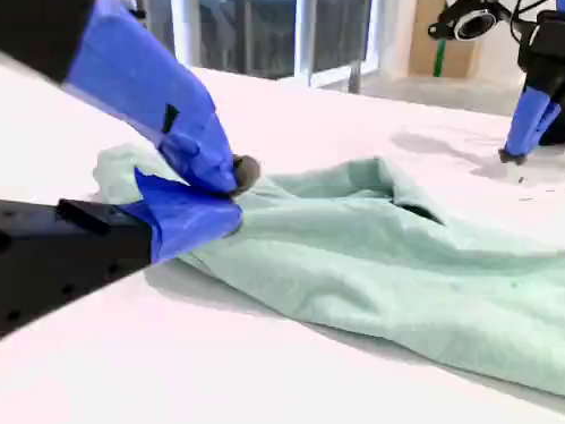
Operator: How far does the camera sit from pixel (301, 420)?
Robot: I'd say 0.4 ft.
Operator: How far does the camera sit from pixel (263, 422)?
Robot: I'd say 0.4 ft.
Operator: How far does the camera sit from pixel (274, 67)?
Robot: I'd say 7.8 ft.
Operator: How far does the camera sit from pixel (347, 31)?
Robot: I'd say 8.5 ft.
